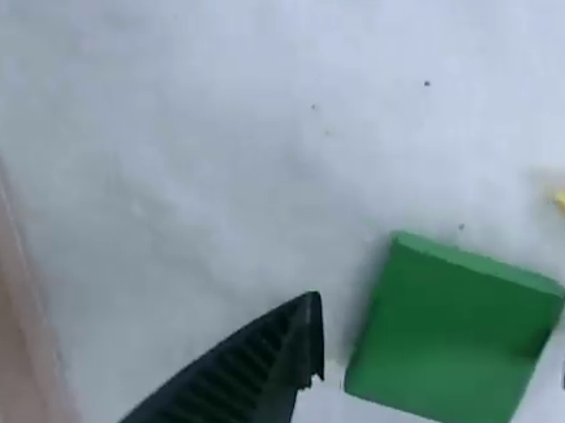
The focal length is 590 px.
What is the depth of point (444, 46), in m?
0.110
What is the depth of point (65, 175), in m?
0.120
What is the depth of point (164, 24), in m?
0.110
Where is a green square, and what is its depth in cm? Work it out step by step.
Location: (461, 320)
Opposite edges: (371, 309), (535, 364)
Span in the image = √((535 − 371)² + (364 − 309)²) = 173 px
Physical span ≈ 3.5 cm
Depth = focal length × physical span ÷ span in the image = 590 × 3.5 ÷ 173 = 11.9 cm
